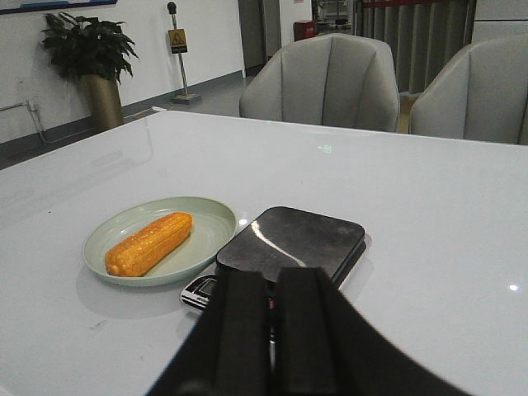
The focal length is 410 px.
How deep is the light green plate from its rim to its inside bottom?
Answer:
0.022m
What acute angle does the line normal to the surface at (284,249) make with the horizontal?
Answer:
89 degrees
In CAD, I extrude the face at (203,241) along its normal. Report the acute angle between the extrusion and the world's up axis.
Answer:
3 degrees
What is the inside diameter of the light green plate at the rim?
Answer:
0.192m
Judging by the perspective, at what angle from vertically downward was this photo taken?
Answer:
63 degrees
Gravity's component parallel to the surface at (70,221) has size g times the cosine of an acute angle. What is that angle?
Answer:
90 degrees
